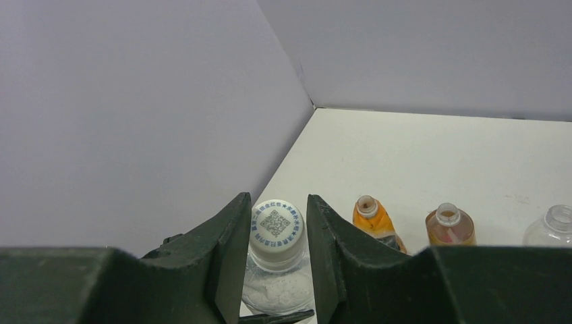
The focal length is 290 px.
1. Poking the orange bottle located at <372, 221> so it moves toward the image's vertical centre line: left or right side?
a) right
b) left
a)
2. In a nearest-first ordering of the white cap located at <278, 241> and the orange bottle located at <372, 221> by distance from the camera, would placing the orange bottle located at <372, 221> second be wrong or correct?
a) correct
b) wrong
a)
3. If a laser pointer held at the small pale bottle located at <449, 224> put its dot on the white cap located at <278, 241>, in which direction across the image was it shining, left or right?
a) right
b) left
b)
4. With respect to the small pale bottle located at <449, 224>, does a leftward slide of the gripper in the camera image move it away from it or toward it?
a) away from it
b) toward it
a)
5. Would the white cap located at <278, 241> lead if the white cap located at <278, 241> and the small pale bottle located at <449, 224> got reeled in toward the camera together?
a) no
b) yes
b)
6. Tapping the white cap located at <278, 241> on its right side as the camera sees it: will that move the white cap located at <278, 241> away from the orange bottle located at <372, 221>?
a) yes
b) no
a)
